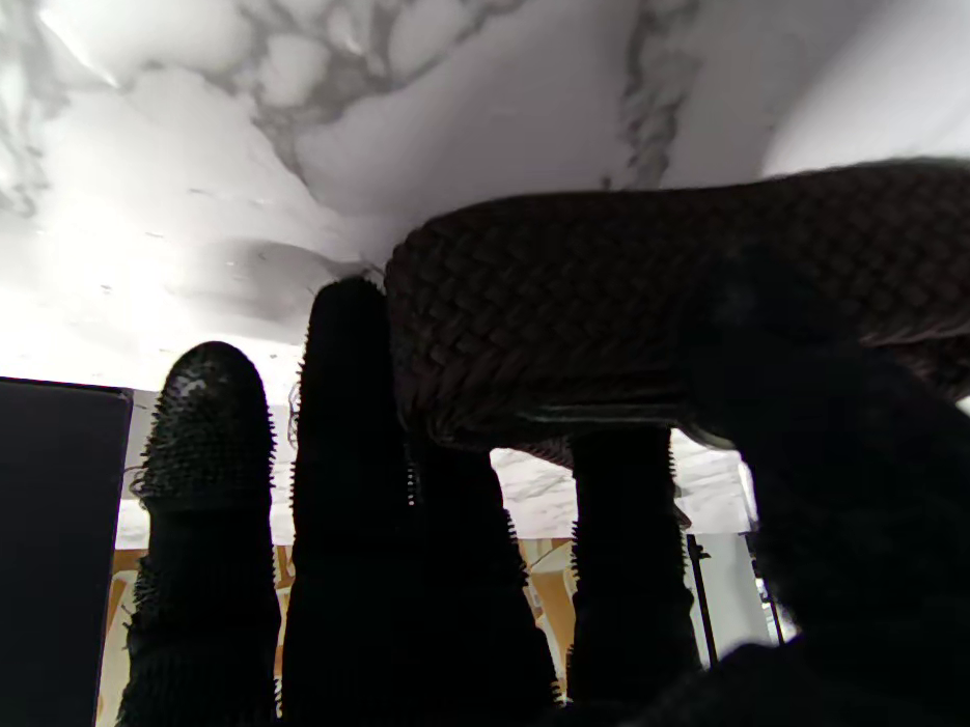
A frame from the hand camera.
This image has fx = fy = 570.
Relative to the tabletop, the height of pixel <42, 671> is 3 in.
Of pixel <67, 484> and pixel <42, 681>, pixel <42, 681> is higher.
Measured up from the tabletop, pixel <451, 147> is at 0 in.
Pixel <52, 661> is 3 in above the tabletop.
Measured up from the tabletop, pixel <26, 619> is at 2 in.
